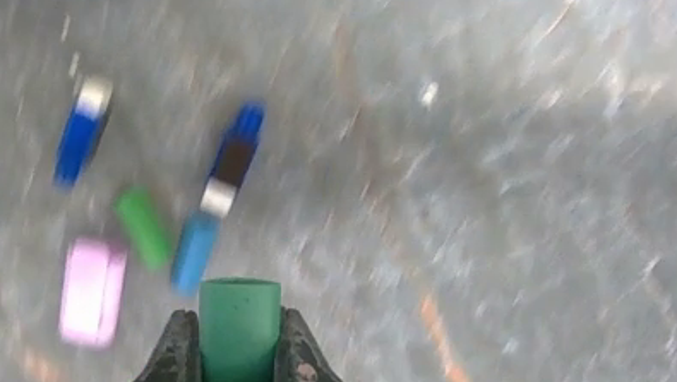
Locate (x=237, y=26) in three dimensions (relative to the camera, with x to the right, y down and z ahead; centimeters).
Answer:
(-3.7, -5.9, 26.9)

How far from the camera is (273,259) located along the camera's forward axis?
0.29 meters

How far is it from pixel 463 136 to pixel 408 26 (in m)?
0.04

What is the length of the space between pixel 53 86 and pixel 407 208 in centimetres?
14.3

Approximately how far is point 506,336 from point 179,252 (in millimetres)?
136

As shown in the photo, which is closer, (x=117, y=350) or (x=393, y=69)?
(x=393, y=69)

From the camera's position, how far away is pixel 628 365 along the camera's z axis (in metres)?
0.31

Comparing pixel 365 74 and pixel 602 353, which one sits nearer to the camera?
pixel 365 74

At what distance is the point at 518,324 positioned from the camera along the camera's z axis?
0.30m

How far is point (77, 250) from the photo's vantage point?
0.28 meters

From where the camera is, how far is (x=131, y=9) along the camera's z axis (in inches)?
10.48

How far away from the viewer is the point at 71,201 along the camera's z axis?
0.29 metres

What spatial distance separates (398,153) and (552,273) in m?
0.08

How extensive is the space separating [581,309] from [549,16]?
0.11 m

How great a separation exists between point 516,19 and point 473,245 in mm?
85

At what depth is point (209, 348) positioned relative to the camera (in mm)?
115

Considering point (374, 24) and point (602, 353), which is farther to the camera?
point (602, 353)

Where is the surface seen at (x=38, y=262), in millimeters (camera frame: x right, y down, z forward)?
(-125, 30, 294)

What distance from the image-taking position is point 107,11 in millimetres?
266

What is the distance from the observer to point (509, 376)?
31.0 cm

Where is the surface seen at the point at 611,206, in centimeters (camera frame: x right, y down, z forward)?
(10.0, 0.6, 29.0)
